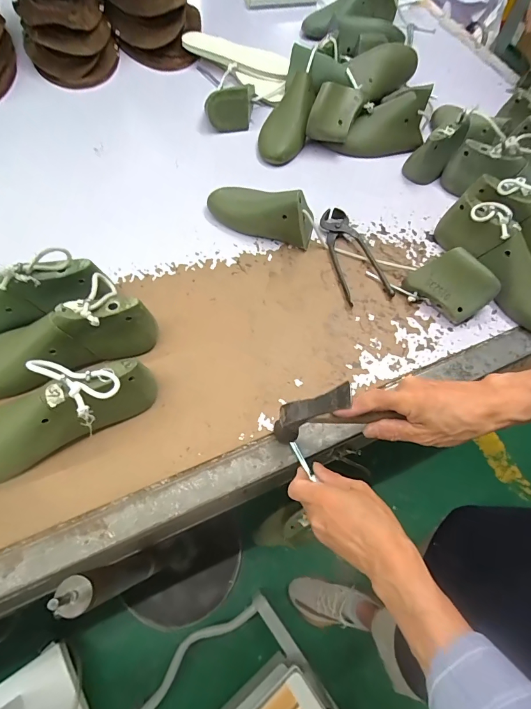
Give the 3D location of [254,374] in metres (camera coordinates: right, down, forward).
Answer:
(-0.014, 0.026, 0.470)

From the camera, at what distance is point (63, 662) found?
0.843 m

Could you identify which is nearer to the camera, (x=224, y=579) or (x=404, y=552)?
(x=404, y=552)

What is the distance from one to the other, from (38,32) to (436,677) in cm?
106.2

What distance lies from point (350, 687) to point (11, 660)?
857 millimetres

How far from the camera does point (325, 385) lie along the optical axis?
0.466 m

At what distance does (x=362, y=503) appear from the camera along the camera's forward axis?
1.183ft

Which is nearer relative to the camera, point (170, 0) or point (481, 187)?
point (481, 187)

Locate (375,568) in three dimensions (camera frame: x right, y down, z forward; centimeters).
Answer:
(10.1, 19.6, 33.3)

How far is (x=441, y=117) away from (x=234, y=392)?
2.187ft

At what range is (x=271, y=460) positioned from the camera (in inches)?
16.56

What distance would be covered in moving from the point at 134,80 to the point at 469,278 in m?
0.738

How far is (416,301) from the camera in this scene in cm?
52.3

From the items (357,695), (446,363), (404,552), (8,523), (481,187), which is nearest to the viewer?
(404,552)

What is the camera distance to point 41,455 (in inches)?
15.56

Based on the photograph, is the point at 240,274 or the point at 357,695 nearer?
the point at 240,274

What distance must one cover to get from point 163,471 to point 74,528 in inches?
4.07

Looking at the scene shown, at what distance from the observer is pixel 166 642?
934 mm

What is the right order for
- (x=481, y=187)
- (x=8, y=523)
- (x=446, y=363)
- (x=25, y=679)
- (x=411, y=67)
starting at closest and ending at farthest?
(x=8, y=523) → (x=446, y=363) → (x=481, y=187) → (x=411, y=67) → (x=25, y=679)

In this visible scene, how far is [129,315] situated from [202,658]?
2.974ft

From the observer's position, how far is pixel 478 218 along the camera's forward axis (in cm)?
50.5

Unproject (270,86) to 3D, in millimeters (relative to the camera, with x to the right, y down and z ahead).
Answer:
(9, -525, 712)

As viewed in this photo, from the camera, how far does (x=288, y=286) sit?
524mm
